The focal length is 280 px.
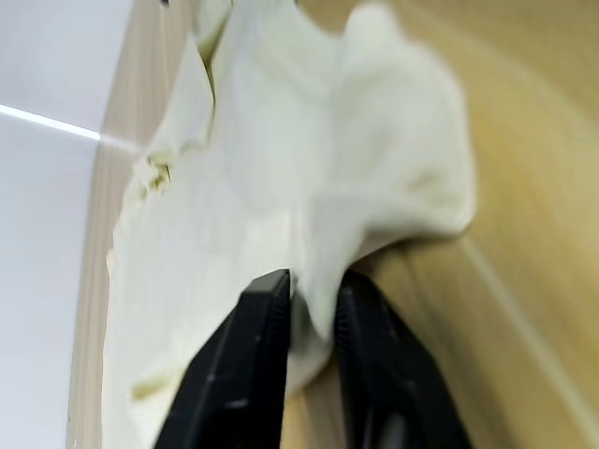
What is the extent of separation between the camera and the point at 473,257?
0.071 meters

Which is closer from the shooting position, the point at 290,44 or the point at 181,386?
the point at 181,386

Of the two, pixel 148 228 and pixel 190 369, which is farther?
pixel 148 228

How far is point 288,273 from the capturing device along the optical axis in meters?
0.083

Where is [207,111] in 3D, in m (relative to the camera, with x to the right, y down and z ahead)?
(-0.075, -0.099, 0.217)

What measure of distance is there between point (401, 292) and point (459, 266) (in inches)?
0.68

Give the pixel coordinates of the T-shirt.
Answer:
(280, 188)

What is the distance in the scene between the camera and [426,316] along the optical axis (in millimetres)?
77

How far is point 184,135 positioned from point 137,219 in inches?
4.94

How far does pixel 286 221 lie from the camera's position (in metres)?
0.127

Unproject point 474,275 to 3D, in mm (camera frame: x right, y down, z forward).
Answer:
(42, 9, 70)

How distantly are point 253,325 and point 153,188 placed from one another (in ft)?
0.907

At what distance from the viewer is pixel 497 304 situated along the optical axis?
71mm

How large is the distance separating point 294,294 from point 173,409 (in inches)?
1.70

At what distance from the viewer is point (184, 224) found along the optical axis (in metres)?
0.218

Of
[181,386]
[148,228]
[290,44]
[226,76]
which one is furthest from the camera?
[148,228]

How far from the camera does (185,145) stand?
0.242 m

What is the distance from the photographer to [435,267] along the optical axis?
7.7 centimetres
